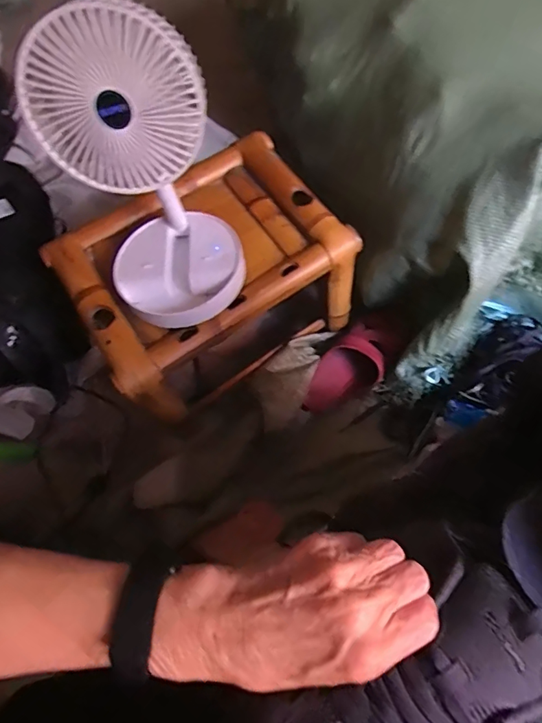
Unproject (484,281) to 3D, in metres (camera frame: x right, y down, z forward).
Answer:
(0.261, -0.098, 0.582)

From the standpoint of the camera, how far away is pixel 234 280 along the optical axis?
23.65 inches

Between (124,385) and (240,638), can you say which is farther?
(124,385)

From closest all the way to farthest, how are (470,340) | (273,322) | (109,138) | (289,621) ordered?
(289,621)
(109,138)
(470,340)
(273,322)

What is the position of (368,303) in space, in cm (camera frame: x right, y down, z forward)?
(15.3, -9.1, 75.0)

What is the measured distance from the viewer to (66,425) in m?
0.831

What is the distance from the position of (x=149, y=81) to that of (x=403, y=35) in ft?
1.358

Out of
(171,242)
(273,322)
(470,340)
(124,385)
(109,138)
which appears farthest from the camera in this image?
(273,322)

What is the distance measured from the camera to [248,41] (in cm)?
107.0

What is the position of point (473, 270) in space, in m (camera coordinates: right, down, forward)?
(0.245, -0.110, 0.575)

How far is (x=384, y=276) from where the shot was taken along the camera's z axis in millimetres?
704

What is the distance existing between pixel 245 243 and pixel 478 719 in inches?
22.59

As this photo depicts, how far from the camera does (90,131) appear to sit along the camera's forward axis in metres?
0.477

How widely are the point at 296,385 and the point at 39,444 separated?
0.440 metres

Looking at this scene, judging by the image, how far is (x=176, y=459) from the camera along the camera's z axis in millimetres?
748

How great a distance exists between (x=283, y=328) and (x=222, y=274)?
300 millimetres

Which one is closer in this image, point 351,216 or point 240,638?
point 240,638

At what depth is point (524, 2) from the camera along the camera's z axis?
0.638m

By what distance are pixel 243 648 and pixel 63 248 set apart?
56.2cm

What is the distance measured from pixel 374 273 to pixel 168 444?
409mm

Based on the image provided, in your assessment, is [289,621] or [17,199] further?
[17,199]

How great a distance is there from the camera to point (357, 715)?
282 mm

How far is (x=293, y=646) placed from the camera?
25.3 centimetres
